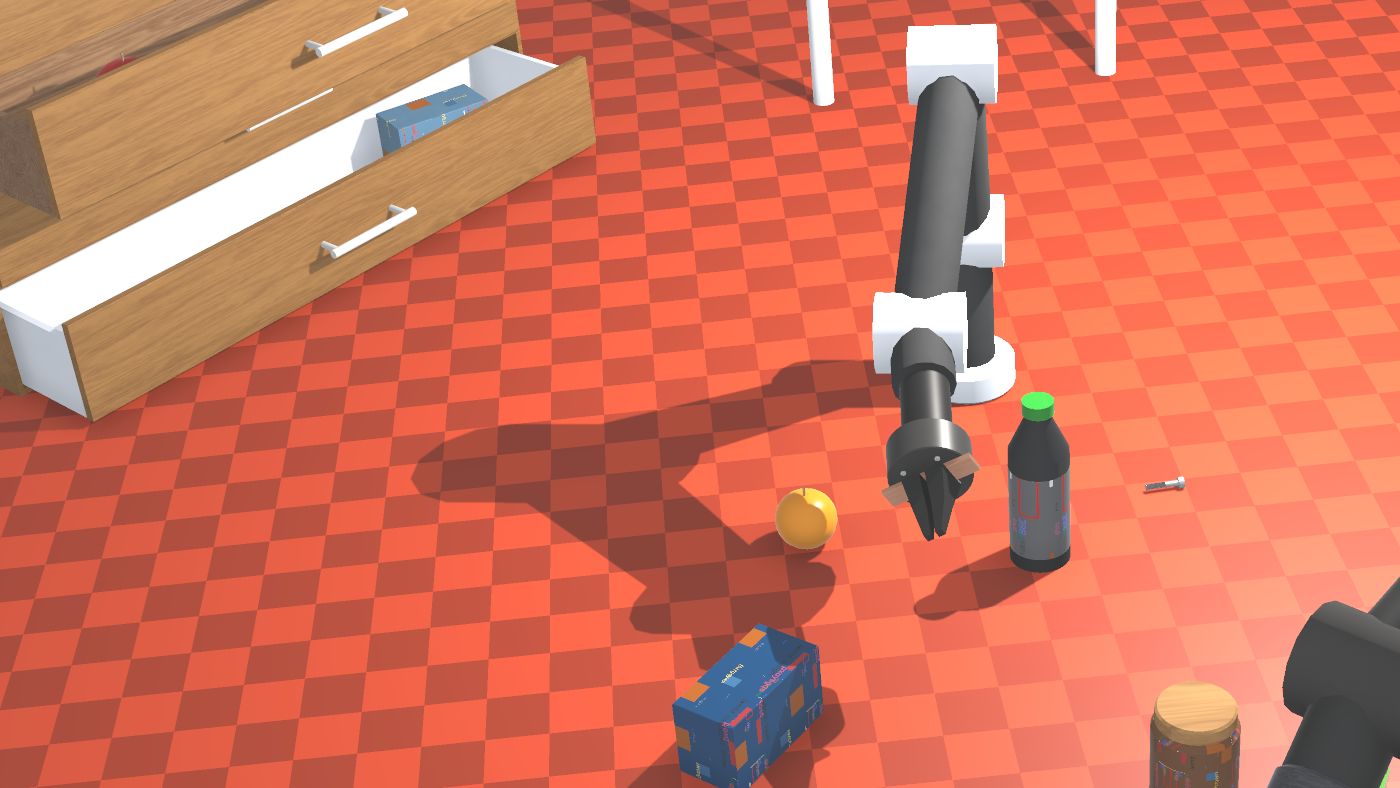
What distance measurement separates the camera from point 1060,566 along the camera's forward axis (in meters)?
2.213

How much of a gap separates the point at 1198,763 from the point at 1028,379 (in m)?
0.740

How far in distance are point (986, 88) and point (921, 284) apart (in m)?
0.207

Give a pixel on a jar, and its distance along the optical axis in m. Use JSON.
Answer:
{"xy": [1194, 738], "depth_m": 1.817}

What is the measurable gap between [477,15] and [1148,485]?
39.57 inches

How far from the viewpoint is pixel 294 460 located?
249.7 centimetres

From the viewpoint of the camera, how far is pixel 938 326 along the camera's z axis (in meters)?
2.121

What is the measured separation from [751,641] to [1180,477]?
521mm

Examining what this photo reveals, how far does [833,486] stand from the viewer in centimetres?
236.3

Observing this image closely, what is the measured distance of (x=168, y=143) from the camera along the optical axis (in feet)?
8.154

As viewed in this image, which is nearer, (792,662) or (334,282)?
(792,662)

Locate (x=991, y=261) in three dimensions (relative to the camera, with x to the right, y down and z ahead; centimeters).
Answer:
(29.9, -13.6, 238.5)

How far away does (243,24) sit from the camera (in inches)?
98.89

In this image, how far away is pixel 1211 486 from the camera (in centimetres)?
230.4

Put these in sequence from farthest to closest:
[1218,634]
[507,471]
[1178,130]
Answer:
1. [1178,130]
2. [507,471]
3. [1218,634]

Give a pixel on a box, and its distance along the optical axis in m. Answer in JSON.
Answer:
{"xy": [748, 708], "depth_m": 1.965}

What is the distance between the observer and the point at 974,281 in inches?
94.84

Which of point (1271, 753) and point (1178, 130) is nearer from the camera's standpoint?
point (1271, 753)

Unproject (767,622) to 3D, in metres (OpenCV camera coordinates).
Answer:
(0.063, 0.215, 2.185)
